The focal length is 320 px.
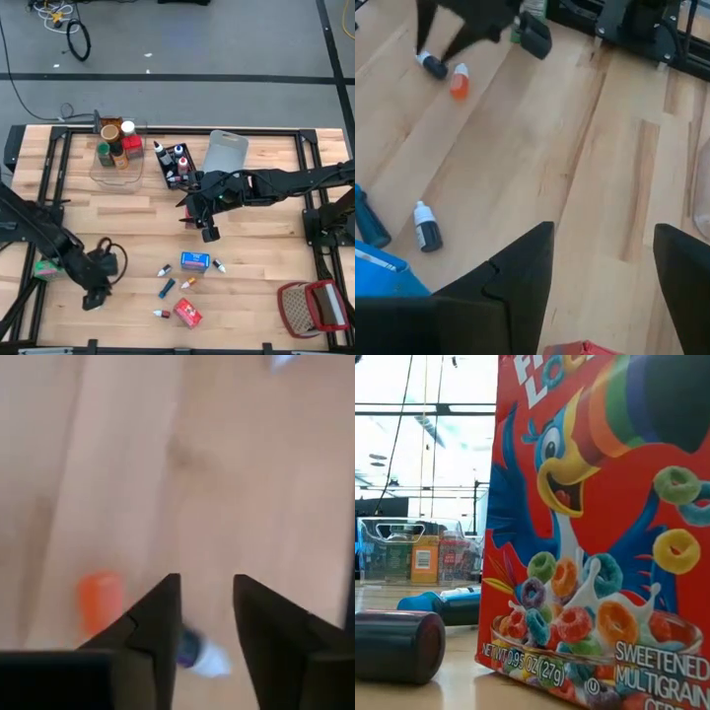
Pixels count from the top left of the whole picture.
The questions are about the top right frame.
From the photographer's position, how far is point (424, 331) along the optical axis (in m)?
0.037

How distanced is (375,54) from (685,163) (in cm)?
40.8

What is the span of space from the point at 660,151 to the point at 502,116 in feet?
0.674

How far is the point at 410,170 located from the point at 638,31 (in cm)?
37.1

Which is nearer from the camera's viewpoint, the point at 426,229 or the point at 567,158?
the point at 426,229

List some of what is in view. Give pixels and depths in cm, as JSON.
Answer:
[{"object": "blue bottle", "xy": [361, 213], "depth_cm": 30.5}]

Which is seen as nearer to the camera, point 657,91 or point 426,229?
point 426,229

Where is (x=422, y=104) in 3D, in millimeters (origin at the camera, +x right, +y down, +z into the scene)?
(-124, -85, 391)

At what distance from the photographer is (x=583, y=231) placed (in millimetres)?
334

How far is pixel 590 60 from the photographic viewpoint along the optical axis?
465mm

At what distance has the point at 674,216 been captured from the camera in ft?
1.165

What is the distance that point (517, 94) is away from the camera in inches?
16.32

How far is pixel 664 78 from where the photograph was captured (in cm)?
46.8

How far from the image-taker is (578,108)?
1.366 feet

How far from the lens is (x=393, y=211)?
0.325 metres

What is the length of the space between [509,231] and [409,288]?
0.131 meters

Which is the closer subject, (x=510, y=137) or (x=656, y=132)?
(x=510, y=137)

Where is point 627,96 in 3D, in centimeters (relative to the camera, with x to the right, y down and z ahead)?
(13.5, -11.6, 43.9)
